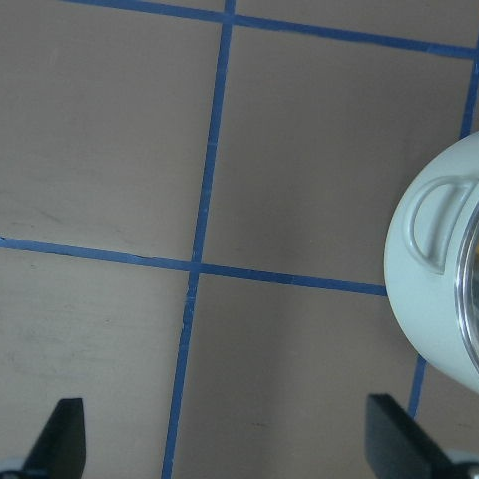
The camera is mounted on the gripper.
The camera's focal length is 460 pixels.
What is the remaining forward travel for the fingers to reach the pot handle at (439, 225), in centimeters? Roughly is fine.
about 20 cm
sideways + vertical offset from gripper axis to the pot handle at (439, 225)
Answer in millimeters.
182 mm to the right; 49 mm up
